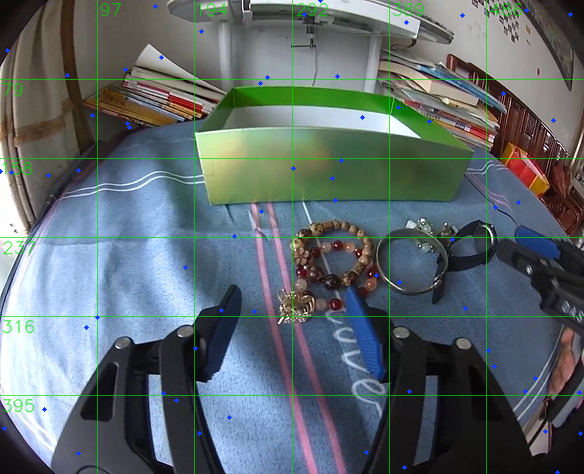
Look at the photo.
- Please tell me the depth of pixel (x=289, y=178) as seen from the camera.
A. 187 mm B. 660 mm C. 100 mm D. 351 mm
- A
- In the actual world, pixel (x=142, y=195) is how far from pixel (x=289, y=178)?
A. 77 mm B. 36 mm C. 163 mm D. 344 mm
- C
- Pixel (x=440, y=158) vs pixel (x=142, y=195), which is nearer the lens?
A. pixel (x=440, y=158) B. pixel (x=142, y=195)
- A
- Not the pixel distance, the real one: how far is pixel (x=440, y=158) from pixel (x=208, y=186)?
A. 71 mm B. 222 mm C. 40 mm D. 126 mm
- B
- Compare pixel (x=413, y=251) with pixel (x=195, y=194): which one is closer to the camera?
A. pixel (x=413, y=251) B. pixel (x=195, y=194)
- A
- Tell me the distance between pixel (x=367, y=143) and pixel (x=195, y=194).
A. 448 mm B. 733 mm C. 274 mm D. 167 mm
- D
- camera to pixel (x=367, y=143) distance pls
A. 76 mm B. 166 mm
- B
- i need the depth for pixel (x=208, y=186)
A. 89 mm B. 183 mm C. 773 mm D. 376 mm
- B
